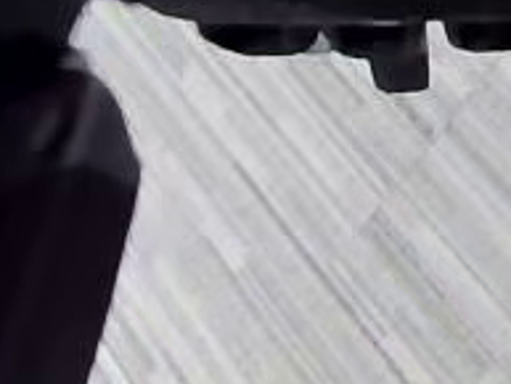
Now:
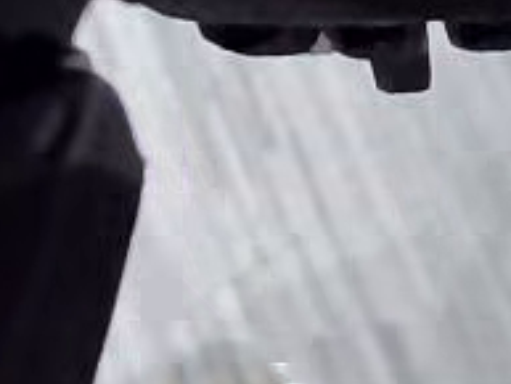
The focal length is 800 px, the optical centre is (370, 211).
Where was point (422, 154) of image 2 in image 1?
[250, 349]
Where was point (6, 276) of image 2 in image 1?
on the gripper
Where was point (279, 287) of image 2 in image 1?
out of view
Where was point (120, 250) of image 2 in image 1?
on the gripper
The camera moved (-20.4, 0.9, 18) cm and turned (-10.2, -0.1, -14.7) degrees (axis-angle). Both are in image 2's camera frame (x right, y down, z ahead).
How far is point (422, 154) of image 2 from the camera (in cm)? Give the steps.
In image 1: (250, 349)
Lens distortion: small
Without the rotation = (250, 349) rotated by (10.2, 0.1, 14.7) degrees = (240, 173)
Disparity in x = 240 - 422 = -182 px
Pixels from centre = 240 - 370 = -130 px
Depth = (focal length * move right - pixels from centre * move ahead) / disparity = (800 * (-20.4) - (-130) * 18) / (-182) = (-16320 - (-2340)) / (-182) = -13980 / (-182) = 76.8 cm
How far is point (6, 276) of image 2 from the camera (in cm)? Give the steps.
In image 1: it moves with the camera, so can't triangulate
Estimated depth: about 5.4 cm
